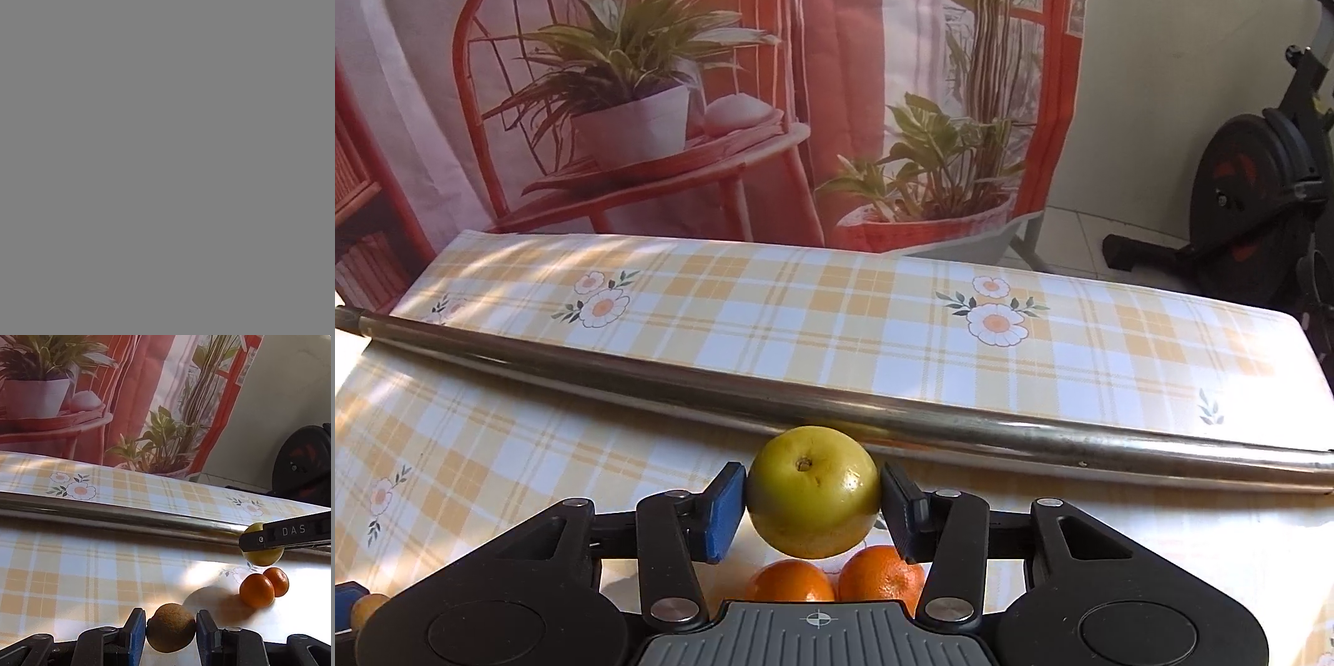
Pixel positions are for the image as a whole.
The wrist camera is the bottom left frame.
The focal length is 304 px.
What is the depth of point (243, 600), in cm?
30.9
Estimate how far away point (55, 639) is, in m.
0.223
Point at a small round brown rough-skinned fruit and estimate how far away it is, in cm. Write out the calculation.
Pixel: (170, 632)
Endpoints: (152, 647), (188, 611)
Size in pixels = sqrt((188 - 152)**2 + (647 - 611)**2) = 51 px
Actual size ~ 2.5 cm
Distance from the camera = focal length * actual size / size in pixels = 304 * 2.5 / 51 = 14.9 cm
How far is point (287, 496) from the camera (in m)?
1.340
